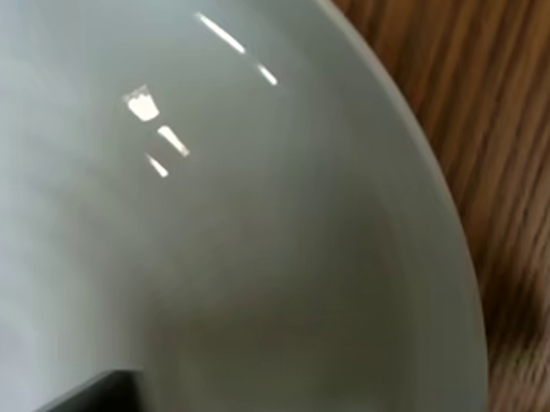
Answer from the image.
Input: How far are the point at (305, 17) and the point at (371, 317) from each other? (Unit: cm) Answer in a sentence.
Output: It's about 5.3 centimetres.
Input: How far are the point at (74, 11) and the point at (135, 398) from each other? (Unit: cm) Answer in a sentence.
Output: It's about 6.4 centimetres.
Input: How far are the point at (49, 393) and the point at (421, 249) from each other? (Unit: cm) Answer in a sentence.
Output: It's about 7.4 centimetres.
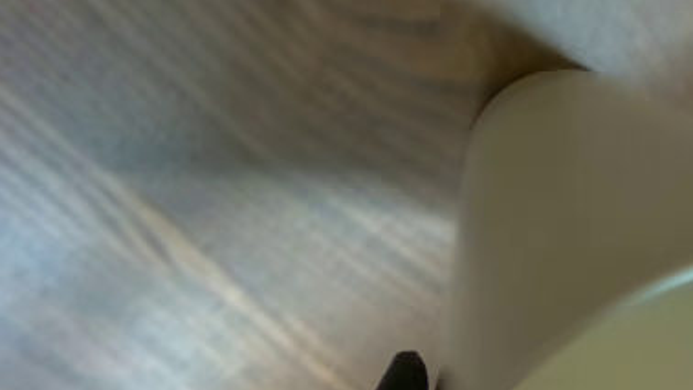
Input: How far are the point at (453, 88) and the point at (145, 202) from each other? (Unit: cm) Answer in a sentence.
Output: It's about 11.9 centimetres.
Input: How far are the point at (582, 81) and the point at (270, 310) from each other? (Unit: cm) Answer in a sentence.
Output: It's about 14.9 centimetres.
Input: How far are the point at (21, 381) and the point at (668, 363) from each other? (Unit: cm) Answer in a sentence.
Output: It's about 23.8 centimetres.
